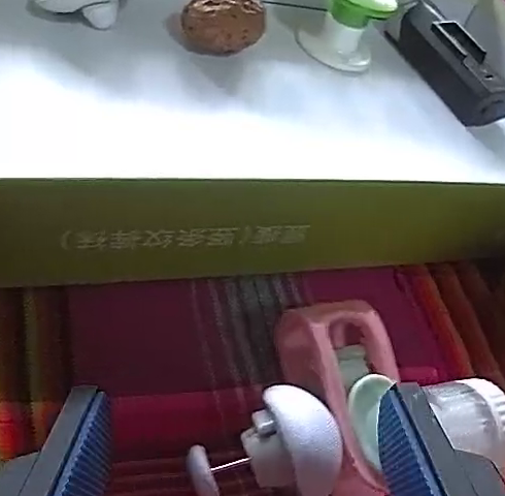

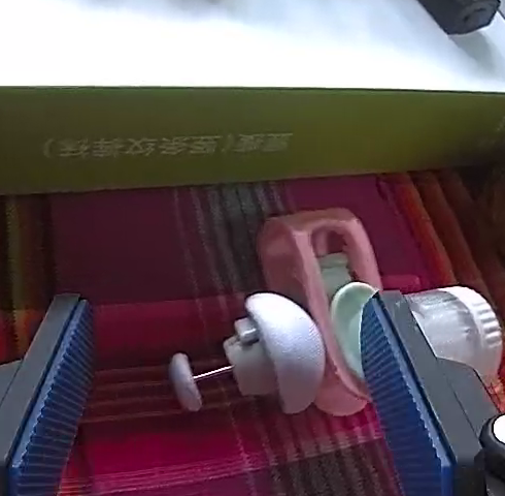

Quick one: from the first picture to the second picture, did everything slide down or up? up
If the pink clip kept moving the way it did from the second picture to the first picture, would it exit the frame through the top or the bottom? the bottom
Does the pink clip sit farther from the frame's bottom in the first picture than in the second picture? no
